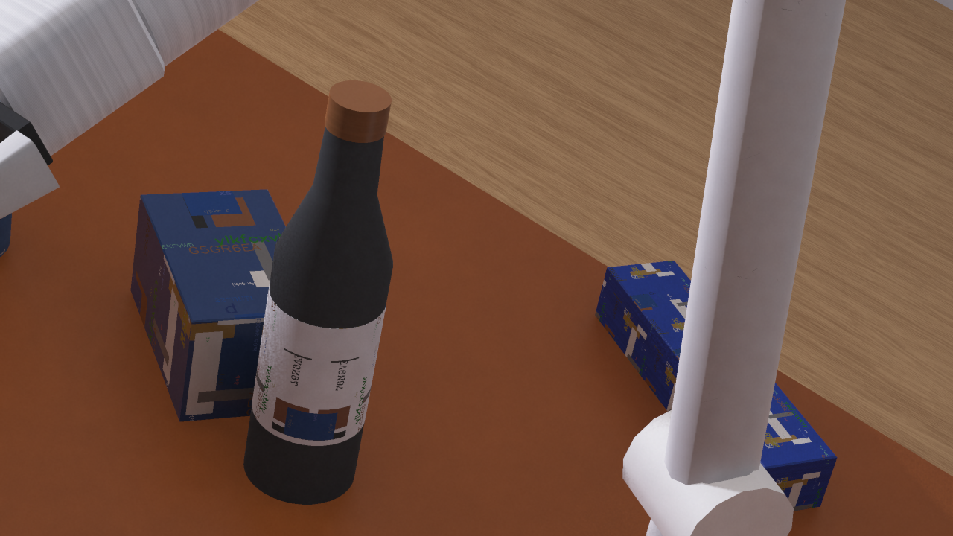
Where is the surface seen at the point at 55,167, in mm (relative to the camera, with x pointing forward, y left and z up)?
(1332, 267, 63)

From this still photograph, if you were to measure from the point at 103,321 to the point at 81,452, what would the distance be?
119 mm

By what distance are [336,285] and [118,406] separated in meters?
0.185

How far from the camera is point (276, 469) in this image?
3.592ft

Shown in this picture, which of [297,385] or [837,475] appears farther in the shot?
[837,475]

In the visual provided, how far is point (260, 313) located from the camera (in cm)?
112.2

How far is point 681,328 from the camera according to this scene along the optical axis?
1237 millimetres

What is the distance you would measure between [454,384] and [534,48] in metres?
2.129

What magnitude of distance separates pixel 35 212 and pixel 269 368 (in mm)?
286

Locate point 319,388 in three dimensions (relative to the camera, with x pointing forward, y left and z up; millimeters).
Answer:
(1062, 80, -61)

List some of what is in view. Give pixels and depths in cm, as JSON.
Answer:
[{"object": "box", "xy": [205, 293], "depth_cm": 112.9}]

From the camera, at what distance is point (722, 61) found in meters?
3.379

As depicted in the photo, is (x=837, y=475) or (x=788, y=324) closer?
(x=837, y=475)

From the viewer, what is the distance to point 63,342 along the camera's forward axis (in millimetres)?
1184

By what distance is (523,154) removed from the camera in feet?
9.912

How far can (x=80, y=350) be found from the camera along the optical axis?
118.1cm

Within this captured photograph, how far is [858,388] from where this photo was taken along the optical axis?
2678 millimetres

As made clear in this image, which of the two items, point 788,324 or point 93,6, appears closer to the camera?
point 93,6
